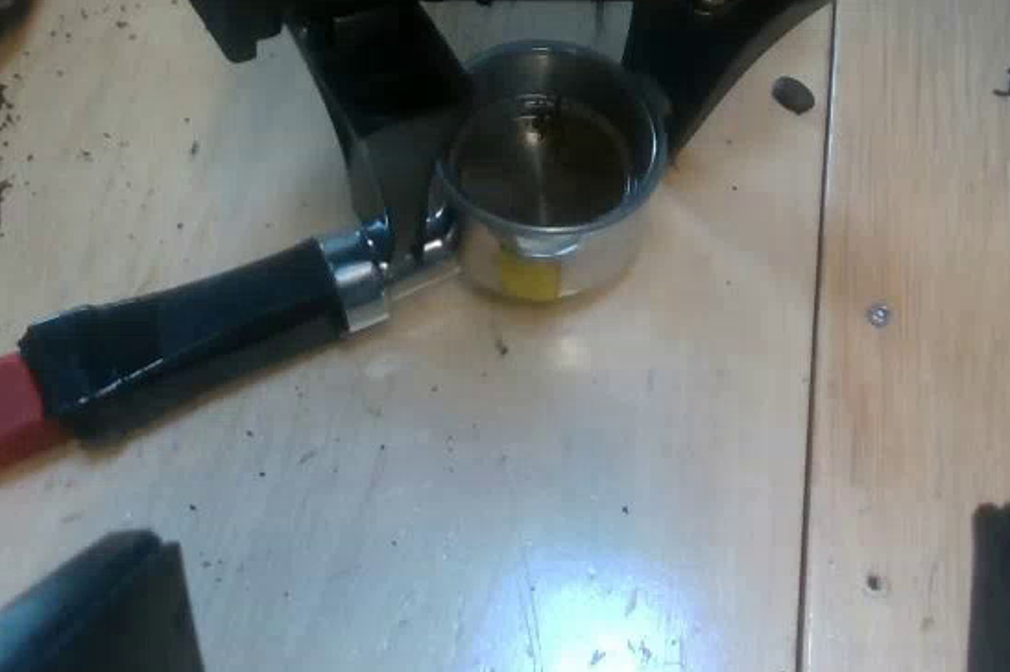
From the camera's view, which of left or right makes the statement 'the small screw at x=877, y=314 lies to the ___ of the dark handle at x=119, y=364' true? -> Right
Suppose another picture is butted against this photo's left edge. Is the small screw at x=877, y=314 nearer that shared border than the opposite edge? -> No
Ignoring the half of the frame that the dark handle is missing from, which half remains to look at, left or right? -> Left
